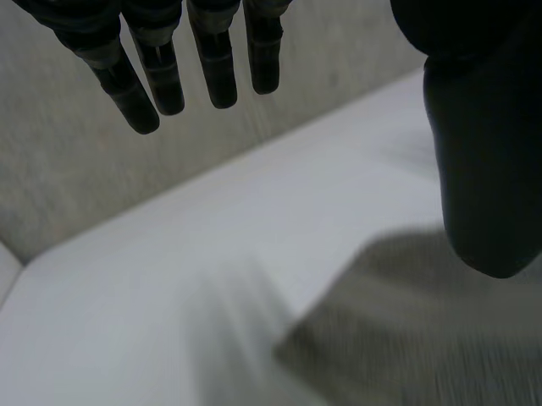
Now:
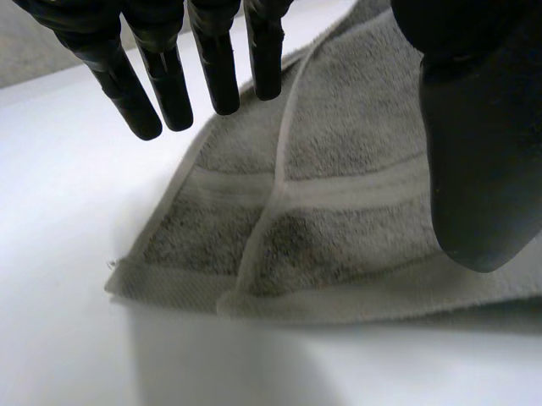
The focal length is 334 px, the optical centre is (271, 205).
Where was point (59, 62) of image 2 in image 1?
[173, 176]
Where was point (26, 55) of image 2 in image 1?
[149, 175]
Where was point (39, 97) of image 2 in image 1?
[165, 216]
